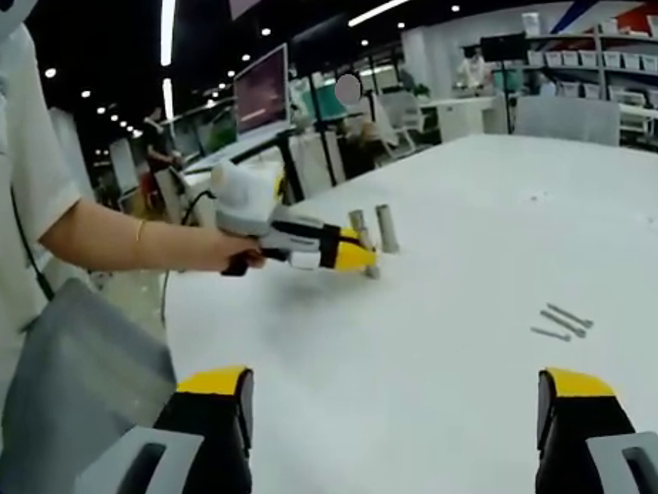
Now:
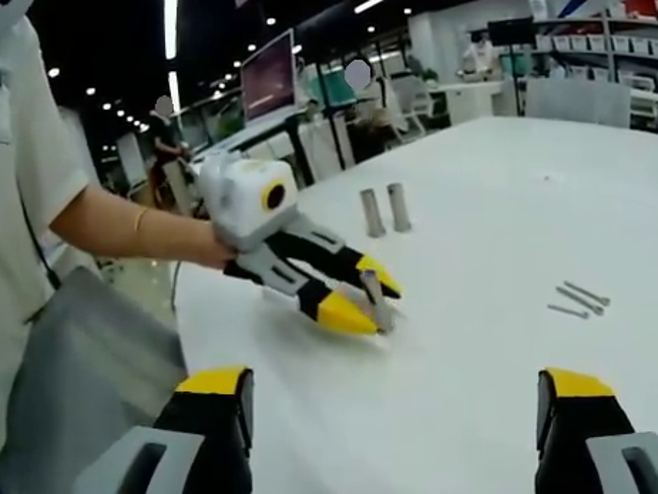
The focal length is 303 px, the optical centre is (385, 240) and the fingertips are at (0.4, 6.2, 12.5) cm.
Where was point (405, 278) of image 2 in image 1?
[392, 298]
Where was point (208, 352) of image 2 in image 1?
[199, 361]
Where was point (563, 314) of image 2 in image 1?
[545, 336]
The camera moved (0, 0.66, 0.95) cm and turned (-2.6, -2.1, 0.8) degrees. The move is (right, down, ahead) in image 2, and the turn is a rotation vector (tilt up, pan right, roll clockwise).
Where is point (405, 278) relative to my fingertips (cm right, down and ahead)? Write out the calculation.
Same point in image 1: (392, 298)
Lens distortion: small
Corrected for the turn = (392, 298) rotated by (2.6, 2.1, -0.8) degrees = (404, 284)
Disparity in y = 284 - 278 = 6 px, too small to triangulate
Depth by eye ≈ 32.2 cm
Right of the camera = (x - centre x) × depth / focal length = (405 - 385) × 32.2 / 303 = 2.1 cm
Down from the camera = (y - centre y) × depth / focal length = (278 - 240) × 32.2 / 303 = 4.0 cm
From the fingertips = (right, down, depth) - fingertips = (2.1, 4.0, 32.2) - (0.4, 6.2, 12.5) = (1.7, -2.2, 19.7) cm
Would closing now pinch that exact spot? no
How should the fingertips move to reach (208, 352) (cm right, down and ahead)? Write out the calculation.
Same point in image 1: (199, 361)
Lens distortion: too large to triangulate
Depth by eye ≈ 27.0 cm
Right of the camera ≈ -19.1 cm
Down from the camera ≈ 12.1 cm
From the fingertips = (right, down, depth) - fingertips = (-19.1, 12.1, 27.0) - (0.4, 6.2, 12.5) = (-19.5, 5.9, 14.5) cm
Would closing now pinch that exact spot? no
